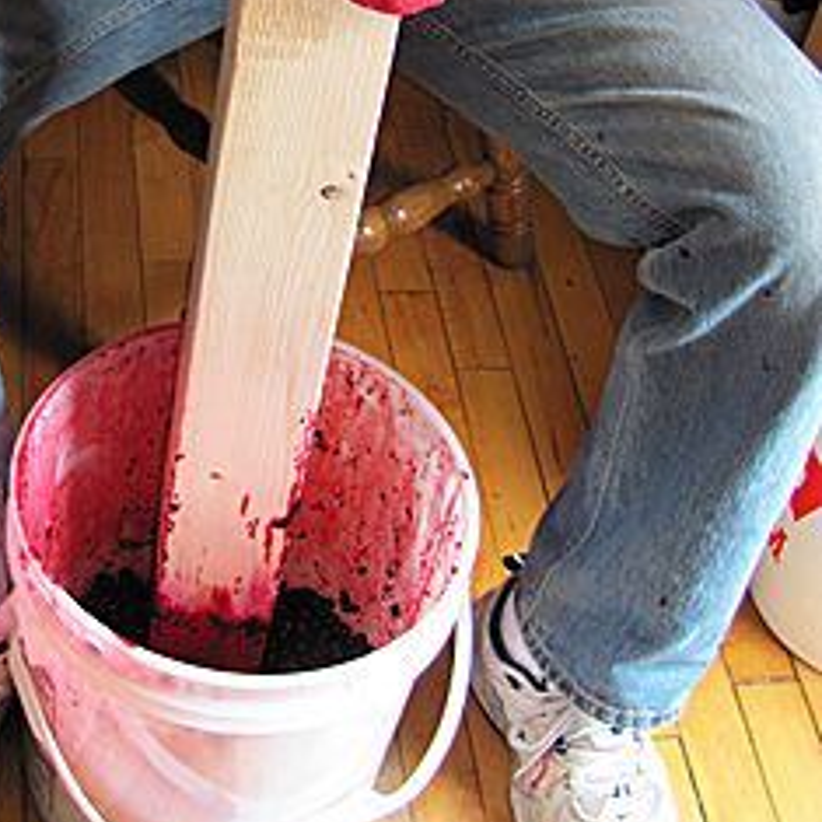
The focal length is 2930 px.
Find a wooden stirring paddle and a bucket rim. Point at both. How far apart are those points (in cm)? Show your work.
Wooden stirring paddle: at (309, 61), depth: about 164.6 cm
Bucket rim: at (253, 676), depth: about 178.2 cm
Gap across the image: about 37.4 cm
Depth gap = 178.2 - 164.6 = 13.6 cm
Distance = sqrt(gap across the image^2 + depth gap^2) = sqrt(37.4^2 + 13.6^2) = 39.8 cm
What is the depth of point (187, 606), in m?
1.939
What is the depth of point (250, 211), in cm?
170.1
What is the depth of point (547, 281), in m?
2.508
